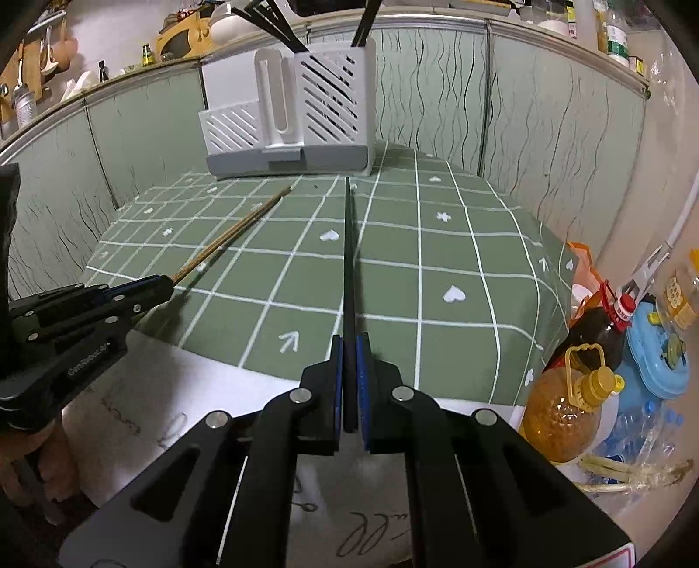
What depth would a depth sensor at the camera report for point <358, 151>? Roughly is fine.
about 29 cm

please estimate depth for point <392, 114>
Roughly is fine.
about 57 cm

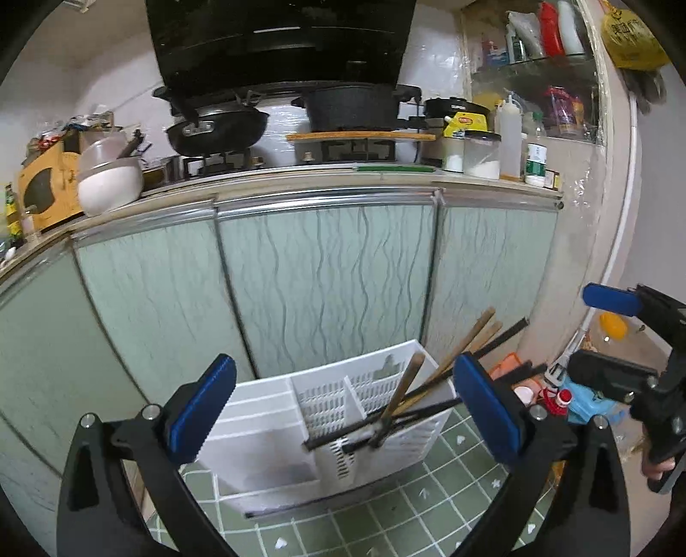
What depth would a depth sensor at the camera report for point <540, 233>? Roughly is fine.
about 58 cm

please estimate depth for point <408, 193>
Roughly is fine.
about 49 cm

